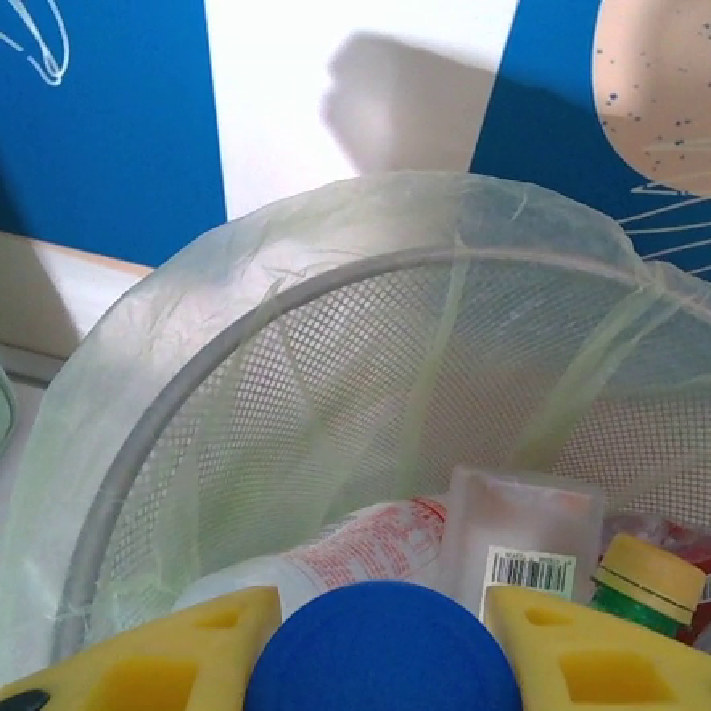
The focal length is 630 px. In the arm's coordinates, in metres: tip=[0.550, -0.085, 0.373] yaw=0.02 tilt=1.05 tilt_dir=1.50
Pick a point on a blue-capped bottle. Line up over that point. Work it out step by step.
Blue-capped bottle: pixel (382, 692)
Where the gripper would land: (384, 620)
Gap right in the picture ≈ -0.003 m
Gap up in the picture ≈ -0.013 m
Picture right, in the arm's axes = (cos(yaw), sin(yaw)) = (cos(0.02), sin(0.02)) = (1.000, 0.020)
Picture up, in the arm's axes = (-sin(yaw), cos(yaw)) = (-0.020, 1.000)
Move = gap right × picture right + gap up × picture up = -0.003 × (1.000, 0.020) + (-0.013) × (-0.020, 1.000) = (-0.003, -0.013) m
New position = tip + move = (0.550, -0.085) + (-0.003, -0.013) = (0.547, -0.098) m
Length of the move = √((-0.003)² + (-0.013)²) = 0.013 m
Lined up already (within 0.02 m)? 0.013 < 0.02, so yes
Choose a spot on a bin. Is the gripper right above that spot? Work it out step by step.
Bin: pixel (341, 402)
Where the gripper would land: (384, 620)
Gap right in the picture ≈ 0.002 m
Gap up in the picture ≈ 0.125 m
Picture right, in the arm's axes = (cos(yaw), sin(yaw)) = (cos(0.02), sin(0.02)) = (1.000, 0.020)
Picture up, in the arm's axes = (-sin(yaw), cos(yaw)) = (-0.020, 1.000)
Move = gap right × picture right + gap up × picture up = 0.002 × (1.000, 0.020) + 0.125 × (-0.020, 1.000) = (-0.001, 0.125) m
New position = tip + move = (0.550, -0.085) + (-0.001, 0.125) = (0.549, 0.040) m
Length of the move = √((-0.001)² + 0.125²) = 0.125 m
Lined up (within 0.02 m)? 0.125 ≥ 0.02, so no
